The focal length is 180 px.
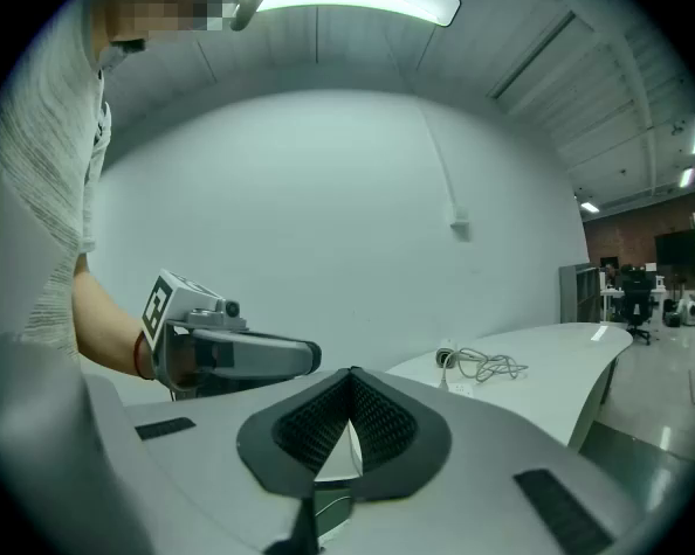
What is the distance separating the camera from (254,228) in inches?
24.21

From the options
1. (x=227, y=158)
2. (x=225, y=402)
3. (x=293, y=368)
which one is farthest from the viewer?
(x=227, y=158)

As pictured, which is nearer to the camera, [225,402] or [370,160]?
[225,402]

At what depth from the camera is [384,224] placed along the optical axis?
66.3cm

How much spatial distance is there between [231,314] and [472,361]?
27.83 inches

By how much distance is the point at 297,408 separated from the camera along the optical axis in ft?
0.207

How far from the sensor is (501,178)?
73.8 centimetres

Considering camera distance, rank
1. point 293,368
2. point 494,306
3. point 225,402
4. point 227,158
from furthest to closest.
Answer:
point 494,306
point 227,158
point 293,368
point 225,402

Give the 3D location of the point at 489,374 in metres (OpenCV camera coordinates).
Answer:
(0.431, 0.299, 0.409)

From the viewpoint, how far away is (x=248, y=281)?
2.000ft

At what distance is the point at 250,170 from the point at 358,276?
628 millimetres

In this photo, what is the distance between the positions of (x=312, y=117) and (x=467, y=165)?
80.6 cm

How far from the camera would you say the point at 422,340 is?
67.1 cm

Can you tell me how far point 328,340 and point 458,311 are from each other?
565mm

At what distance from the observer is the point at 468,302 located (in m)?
0.696

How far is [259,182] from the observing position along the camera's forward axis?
0.620 metres

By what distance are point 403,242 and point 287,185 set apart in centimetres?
51.1

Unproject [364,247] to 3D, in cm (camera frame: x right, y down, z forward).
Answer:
(6.3, -11.4, 65.3)

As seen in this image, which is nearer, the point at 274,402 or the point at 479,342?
the point at 274,402

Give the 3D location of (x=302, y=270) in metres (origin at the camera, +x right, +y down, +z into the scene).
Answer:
(-0.163, -0.025, 0.629)

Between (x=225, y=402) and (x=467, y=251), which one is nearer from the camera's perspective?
(x=225, y=402)

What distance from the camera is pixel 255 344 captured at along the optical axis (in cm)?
11.3

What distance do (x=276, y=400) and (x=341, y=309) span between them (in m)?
0.576
